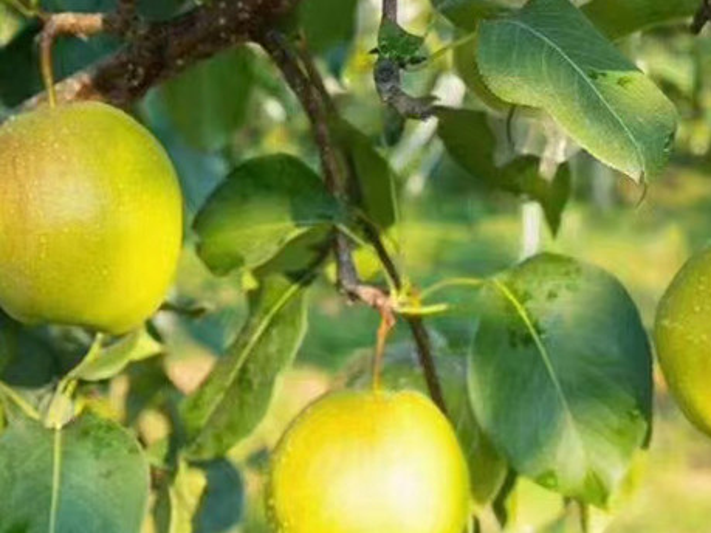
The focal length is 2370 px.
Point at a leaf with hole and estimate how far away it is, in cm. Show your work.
Position in the image: (564, 375)
Edges: (539, 257), (589, 502)
Size in the image = sqrt((589 - 539)^2 + (502 - 257)^2) = 250 px
Real size: about 8.6 cm
Distance from the camera = focal length * real size / size in the image = 2370 * 8.6 / 250 = 81.5 cm
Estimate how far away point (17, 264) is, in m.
0.788
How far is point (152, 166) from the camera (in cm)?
81.6
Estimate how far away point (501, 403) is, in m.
0.812
